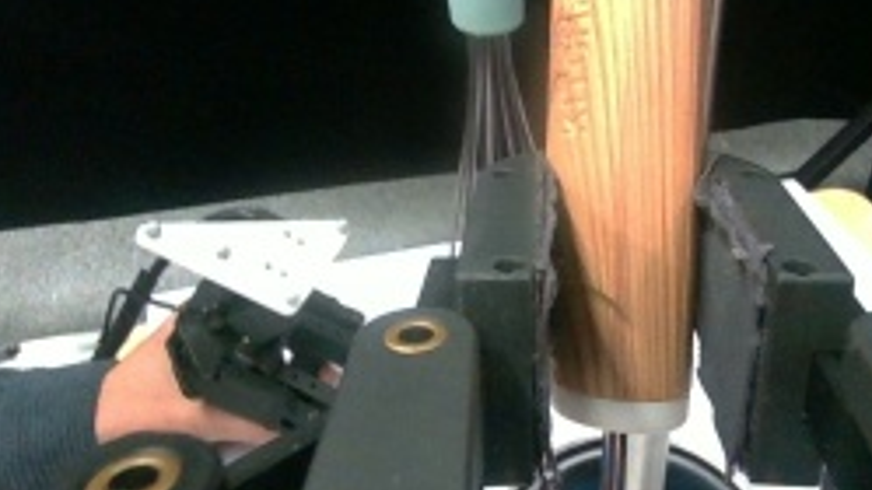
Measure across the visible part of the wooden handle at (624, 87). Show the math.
Physical size ≈ 1.9 cm
Opposite edges: (552, 85), (703, 90)
Size in pixels = sqrt((703 - 552)^2 + (90 - 85)^2) = 151 px
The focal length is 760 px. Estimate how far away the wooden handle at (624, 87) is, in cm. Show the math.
Depth = focal length * physical size / size in pixels = 760 * 1.9 / 151 = 9.6 cm
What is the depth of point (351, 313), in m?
0.402
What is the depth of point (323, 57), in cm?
126.9
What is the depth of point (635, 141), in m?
0.095
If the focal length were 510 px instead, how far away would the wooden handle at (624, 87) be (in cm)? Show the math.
Depth = focal length * physical size / size in pixels = 510 * 1.9 / 151 = 6.4 cm
